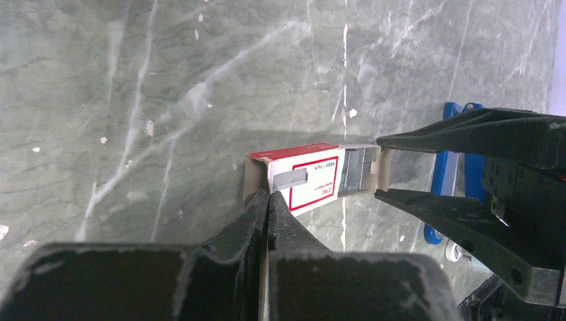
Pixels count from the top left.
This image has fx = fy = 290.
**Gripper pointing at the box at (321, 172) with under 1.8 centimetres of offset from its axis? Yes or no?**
no

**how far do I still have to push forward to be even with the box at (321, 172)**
approx. 2.3 centimetres

